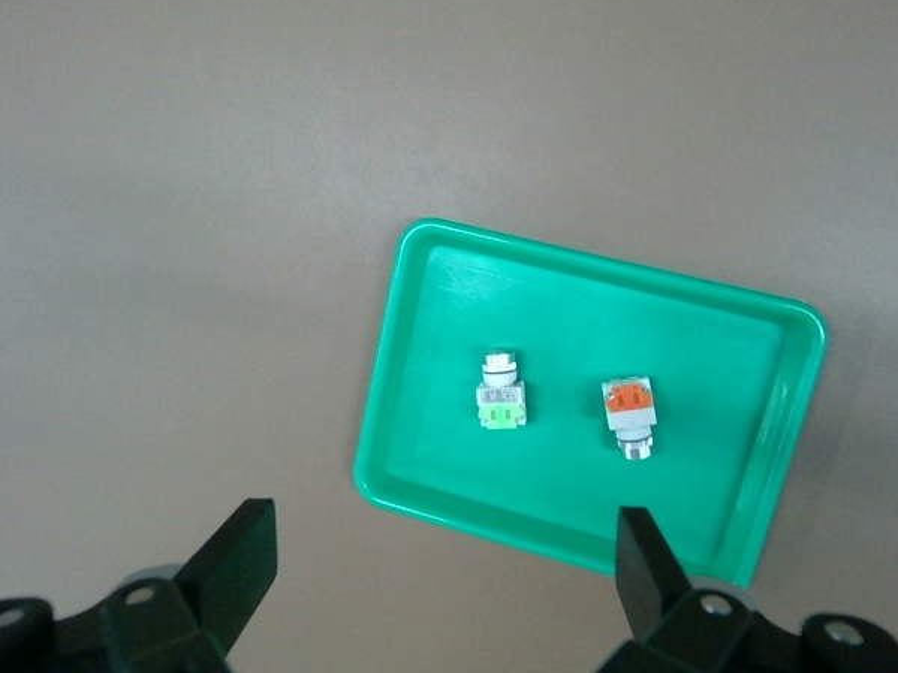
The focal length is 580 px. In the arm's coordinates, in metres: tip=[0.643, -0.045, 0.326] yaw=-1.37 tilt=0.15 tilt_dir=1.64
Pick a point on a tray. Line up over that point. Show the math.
Tray: pixel (729, 355)
Going straight down, the gripper lands at: (531, 366)
Offset right in the image ≈ 0.159 m
Offset up in the image ≈ 0.010 m
Image right, in the arm's axes = (cos(yaw), sin(yaw)) = (cos(-1.37), sin(-1.37)) = (0.199, -0.980)
Image up, in the arm's axes = (-sin(yaw), cos(yaw)) = (0.980, 0.199)
Move = offset right × image right + offset up × image up = 0.159 × (0.199, -0.980) + 0.010 × (0.980, 0.199) = (0.041, -0.154) m
Target = tip + move = (0.643, -0.045) + (0.041, -0.154) = (0.684, -0.199) m
Length of the move = √(0.041² + (-0.154)²) = 0.159 m
Lined up before the move (within 0.02 m)? 0.159 ≥ 0.02, so no
